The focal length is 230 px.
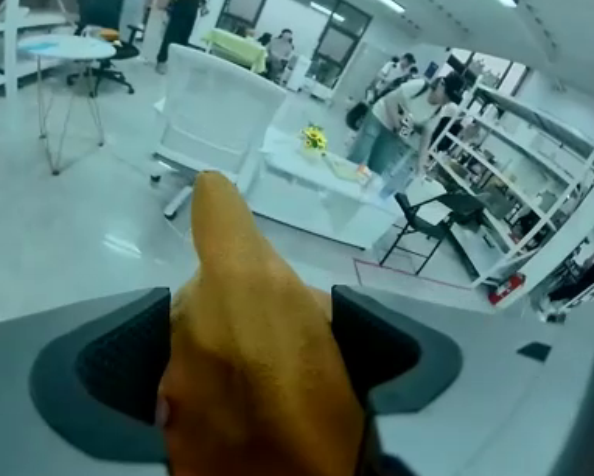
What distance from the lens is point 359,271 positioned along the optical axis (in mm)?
1661

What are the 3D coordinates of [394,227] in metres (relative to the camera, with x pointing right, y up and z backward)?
(0.939, 0.071, -2.290)

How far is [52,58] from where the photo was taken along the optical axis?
16.92 inches

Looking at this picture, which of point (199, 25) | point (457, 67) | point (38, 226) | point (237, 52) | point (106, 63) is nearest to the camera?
point (38, 226)

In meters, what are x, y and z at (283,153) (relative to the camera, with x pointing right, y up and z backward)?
(-0.068, 0.491, -1.315)

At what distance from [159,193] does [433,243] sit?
8.639ft

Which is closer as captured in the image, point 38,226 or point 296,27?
point 38,226

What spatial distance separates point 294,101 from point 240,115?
3.970 metres

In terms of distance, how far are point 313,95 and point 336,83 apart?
25.83 inches

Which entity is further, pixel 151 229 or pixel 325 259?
pixel 325 259

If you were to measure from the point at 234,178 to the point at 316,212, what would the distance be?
682 mm

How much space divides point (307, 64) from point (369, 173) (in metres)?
4.406

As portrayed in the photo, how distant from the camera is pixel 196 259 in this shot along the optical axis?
1075mm

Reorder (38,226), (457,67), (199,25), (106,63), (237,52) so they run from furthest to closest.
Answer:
1. (457,67)
2. (199,25)
3. (237,52)
4. (106,63)
5. (38,226)

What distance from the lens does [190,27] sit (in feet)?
6.613

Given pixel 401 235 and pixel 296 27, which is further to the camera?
pixel 296 27

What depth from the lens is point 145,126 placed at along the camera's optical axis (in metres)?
1.430

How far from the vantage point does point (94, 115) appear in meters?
1.182

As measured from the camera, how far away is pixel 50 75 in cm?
109.2

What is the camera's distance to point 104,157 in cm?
107.5

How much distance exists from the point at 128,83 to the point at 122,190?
5.075ft

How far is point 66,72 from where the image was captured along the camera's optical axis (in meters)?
1.218

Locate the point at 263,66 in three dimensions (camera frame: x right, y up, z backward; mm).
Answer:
(-387, 2328, -2624)
